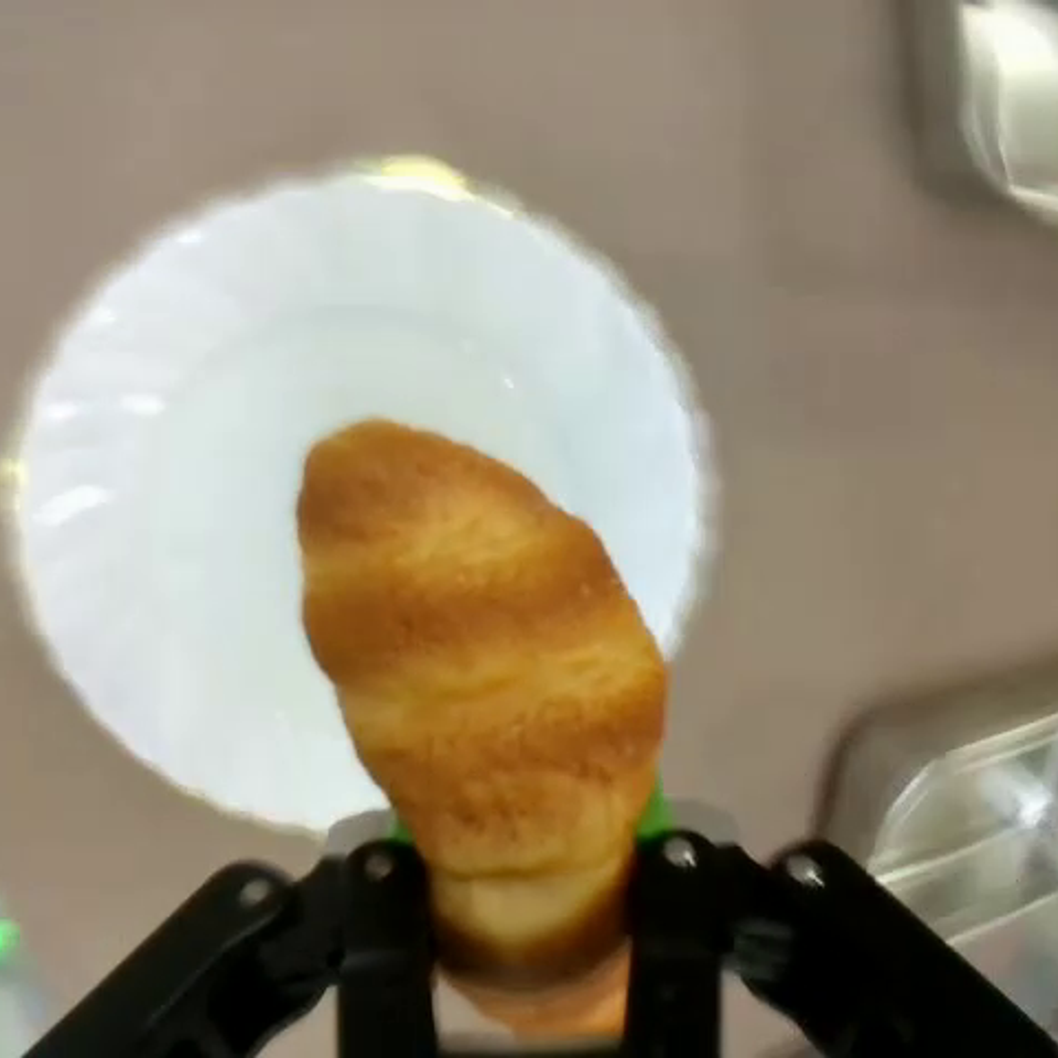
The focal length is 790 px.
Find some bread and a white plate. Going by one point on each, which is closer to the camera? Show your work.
Bread: pixel (483, 649), depth ≈ 9.8 cm
White plate: pixel (298, 309), depth ≈ 21.9 cm
Comparison: 9.8 < 21.9
Closer to the camera: bread
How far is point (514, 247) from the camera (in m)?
0.219
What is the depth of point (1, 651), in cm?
25.1
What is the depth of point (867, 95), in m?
0.226
